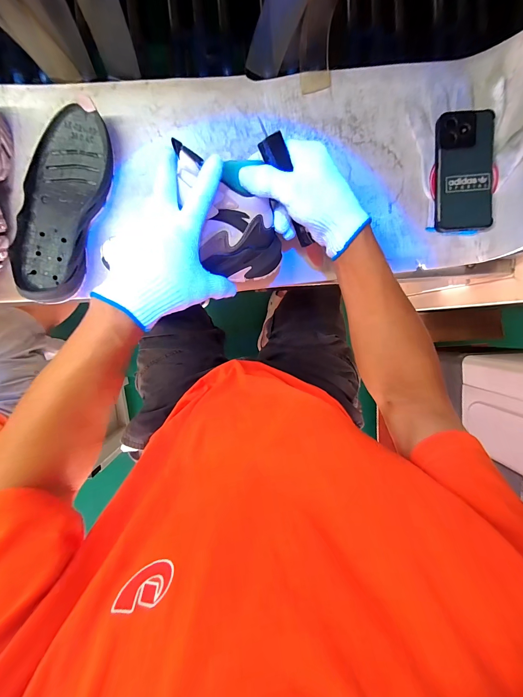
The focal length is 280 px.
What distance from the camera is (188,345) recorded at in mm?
580

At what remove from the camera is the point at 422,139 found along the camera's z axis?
1.373 feet

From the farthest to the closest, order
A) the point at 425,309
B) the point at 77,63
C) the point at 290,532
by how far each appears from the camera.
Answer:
1. the point at 425,309
2. the point at 77,63
3. the point at 290,532

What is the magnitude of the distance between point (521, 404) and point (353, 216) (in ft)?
1.813

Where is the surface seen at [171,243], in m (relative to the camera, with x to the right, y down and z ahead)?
(-0.095, -0.111, 0.300)

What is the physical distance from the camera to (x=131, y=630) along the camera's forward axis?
7.08 inches

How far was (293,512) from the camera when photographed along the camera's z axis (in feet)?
0.802

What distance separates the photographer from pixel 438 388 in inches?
13.40

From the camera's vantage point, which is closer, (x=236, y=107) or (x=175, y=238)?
(x=175, y=238)

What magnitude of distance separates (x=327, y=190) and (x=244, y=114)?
21.6 cm

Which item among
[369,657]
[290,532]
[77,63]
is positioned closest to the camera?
[369,657]

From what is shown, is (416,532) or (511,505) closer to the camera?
(416,532)

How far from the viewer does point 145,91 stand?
40.4cm

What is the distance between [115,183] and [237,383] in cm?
35.4

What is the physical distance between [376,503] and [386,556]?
39 mm

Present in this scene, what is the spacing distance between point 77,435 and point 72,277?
0.228m

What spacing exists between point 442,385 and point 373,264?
17.0cm

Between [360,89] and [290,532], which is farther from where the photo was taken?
[360,89]

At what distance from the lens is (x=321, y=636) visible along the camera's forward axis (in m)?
0.161

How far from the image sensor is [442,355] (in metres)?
0.768

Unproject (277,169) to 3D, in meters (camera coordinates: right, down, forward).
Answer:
(0.017, -0.198, 0.313)

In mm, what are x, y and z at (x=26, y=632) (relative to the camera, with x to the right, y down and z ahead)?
(-156, 188, 187)

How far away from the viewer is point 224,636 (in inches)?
6.54
